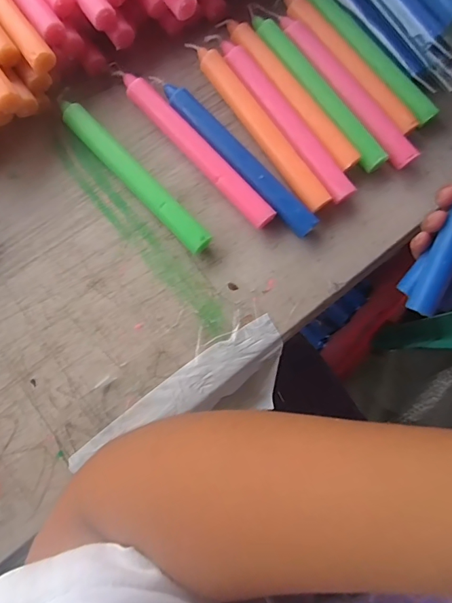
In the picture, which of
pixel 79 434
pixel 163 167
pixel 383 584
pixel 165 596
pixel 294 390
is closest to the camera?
pixel 383 584

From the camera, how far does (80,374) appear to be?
30.2 centimetres

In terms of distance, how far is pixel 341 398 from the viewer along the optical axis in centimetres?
52.2

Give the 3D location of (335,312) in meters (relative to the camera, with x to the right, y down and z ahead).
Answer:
(0.244, 0.024, 0.966)

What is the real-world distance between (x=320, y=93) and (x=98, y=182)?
19.5 centimetres

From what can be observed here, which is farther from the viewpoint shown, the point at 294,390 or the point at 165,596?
the point at 294,390

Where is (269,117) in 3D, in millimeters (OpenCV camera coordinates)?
(34, -148, 337)

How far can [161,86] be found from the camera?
0.34 meters

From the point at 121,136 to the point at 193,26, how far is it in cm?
12.1

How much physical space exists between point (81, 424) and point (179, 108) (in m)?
0.25

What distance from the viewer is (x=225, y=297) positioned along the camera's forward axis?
322 millimetres

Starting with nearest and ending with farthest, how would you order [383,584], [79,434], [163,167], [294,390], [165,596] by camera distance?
[383,584] < [165,596] < [79,434] < [163,167] < [294,390]

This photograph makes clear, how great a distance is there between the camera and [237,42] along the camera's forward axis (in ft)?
1.15

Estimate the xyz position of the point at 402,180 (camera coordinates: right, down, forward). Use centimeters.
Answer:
(14.4, -10.0, 35.2)

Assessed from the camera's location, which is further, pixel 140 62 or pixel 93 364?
pixel 140 62

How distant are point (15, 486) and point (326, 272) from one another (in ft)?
0.88

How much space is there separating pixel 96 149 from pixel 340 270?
0.21m

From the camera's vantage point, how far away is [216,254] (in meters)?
0.33

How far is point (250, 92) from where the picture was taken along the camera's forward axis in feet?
1.12

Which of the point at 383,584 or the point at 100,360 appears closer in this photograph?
the point at 383,584

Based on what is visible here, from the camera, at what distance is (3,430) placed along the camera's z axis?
290 millimetres

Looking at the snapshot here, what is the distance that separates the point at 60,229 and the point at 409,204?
0.28 metres

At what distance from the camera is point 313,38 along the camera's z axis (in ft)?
1.16
